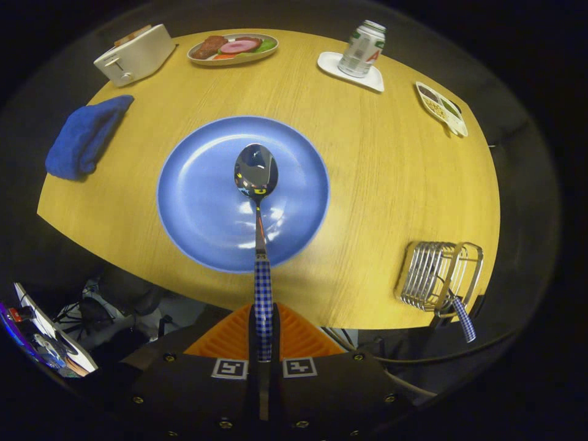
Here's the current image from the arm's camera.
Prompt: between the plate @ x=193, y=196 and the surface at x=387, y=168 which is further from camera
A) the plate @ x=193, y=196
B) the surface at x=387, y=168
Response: B

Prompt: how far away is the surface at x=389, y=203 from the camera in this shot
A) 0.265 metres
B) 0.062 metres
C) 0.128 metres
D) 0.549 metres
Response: A

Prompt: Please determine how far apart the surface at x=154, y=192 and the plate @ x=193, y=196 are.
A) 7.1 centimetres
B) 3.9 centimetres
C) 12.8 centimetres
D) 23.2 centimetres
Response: A

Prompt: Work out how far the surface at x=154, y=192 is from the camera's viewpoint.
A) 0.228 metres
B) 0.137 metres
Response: A

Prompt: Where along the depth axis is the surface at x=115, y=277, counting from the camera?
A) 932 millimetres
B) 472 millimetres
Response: B

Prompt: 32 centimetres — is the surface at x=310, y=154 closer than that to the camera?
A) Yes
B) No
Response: A

